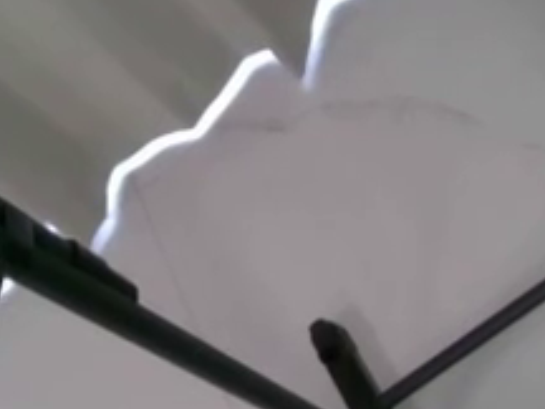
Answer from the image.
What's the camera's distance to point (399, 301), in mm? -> ~947 mm
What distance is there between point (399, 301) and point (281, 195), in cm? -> ~24.8 cm
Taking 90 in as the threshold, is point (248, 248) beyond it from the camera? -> No
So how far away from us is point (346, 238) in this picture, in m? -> ~1.027 m
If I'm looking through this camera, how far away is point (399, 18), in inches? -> ~45.6 in
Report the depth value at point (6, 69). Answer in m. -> ~1.093 m
